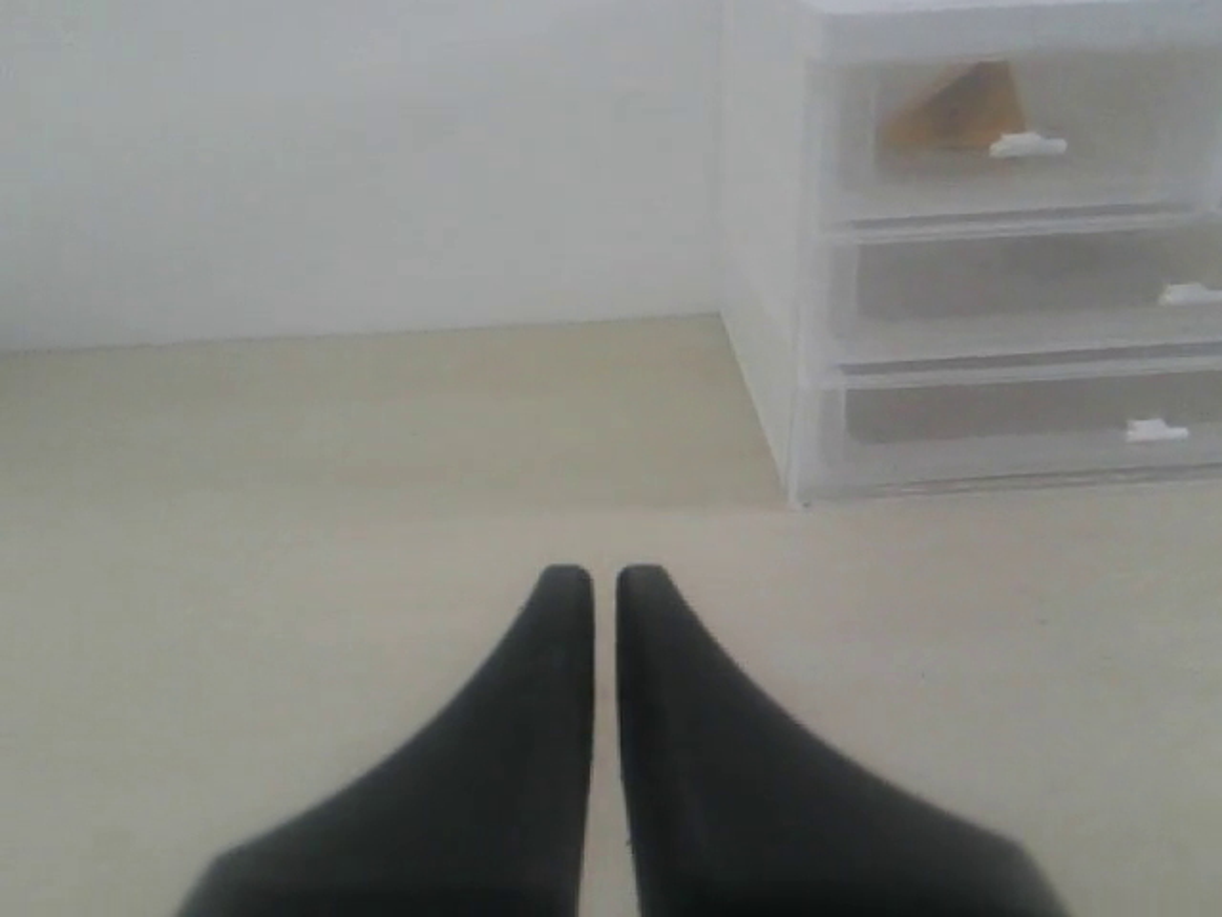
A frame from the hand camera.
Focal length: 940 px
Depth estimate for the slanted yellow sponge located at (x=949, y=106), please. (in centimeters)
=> About 39.3 centimeters
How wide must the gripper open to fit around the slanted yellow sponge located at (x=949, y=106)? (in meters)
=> About 0.030 meters
